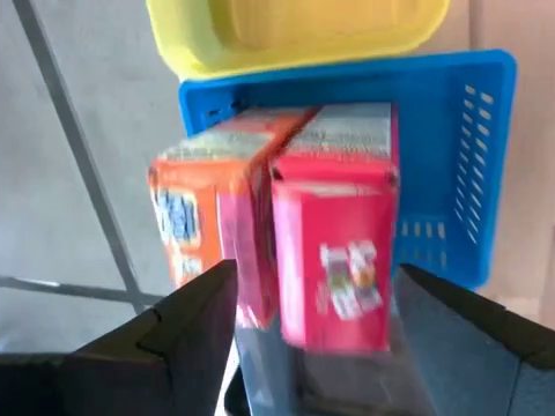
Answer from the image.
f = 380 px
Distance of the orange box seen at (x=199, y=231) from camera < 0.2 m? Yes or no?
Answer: yes
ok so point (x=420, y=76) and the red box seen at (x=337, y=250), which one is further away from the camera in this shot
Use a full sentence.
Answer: In this photo, of point (x=420, y=76) and the red box seen at (x=337, y=250), the more distant one is point (x=420, y=76).
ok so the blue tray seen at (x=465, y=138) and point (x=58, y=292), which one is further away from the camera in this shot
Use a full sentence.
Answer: As for the blue tray seen at (x=465, y=138) and point (x=58, y=292), the farther away is point (x=58, y=292).
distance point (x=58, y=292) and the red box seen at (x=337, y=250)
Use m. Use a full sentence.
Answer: The direct distance between point (x=58, y=292) and the red box seen at (x=337, y=250) works out to 2.145 m.
